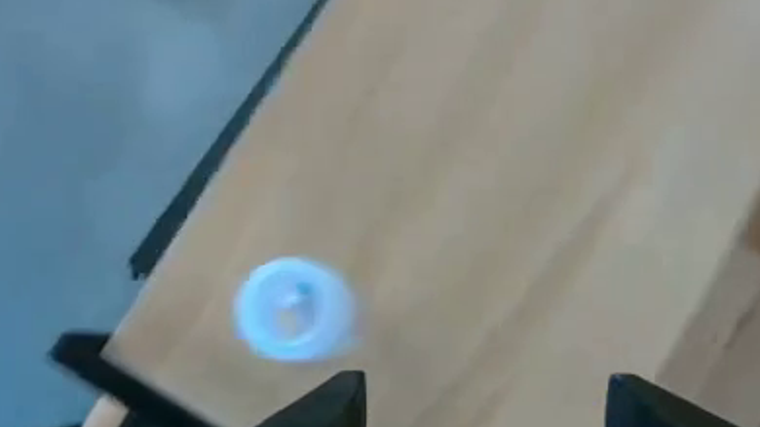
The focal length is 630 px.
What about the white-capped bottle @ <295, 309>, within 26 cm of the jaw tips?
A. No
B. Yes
B
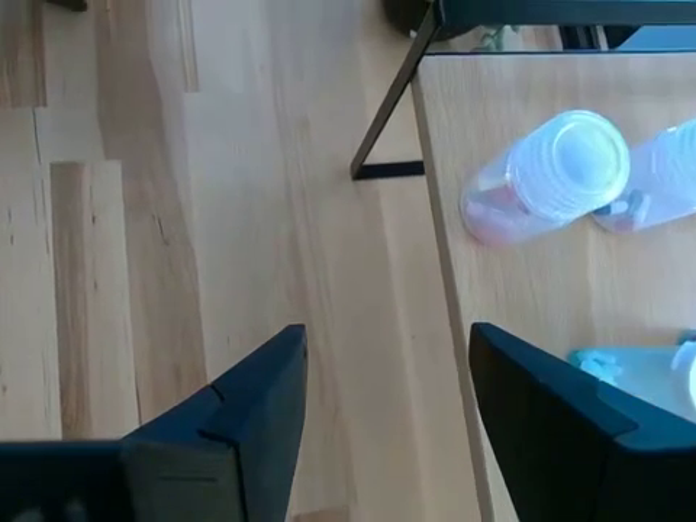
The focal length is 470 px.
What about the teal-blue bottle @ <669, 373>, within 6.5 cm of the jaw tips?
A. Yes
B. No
B
